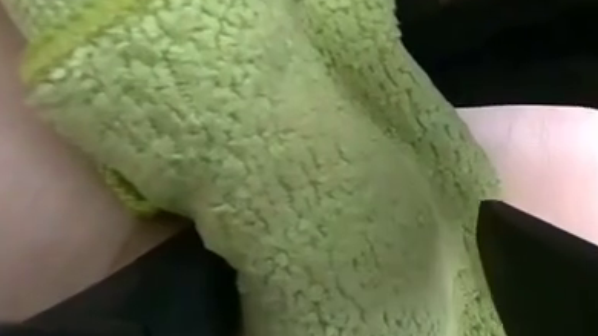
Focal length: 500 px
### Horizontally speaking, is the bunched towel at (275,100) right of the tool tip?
Nope.

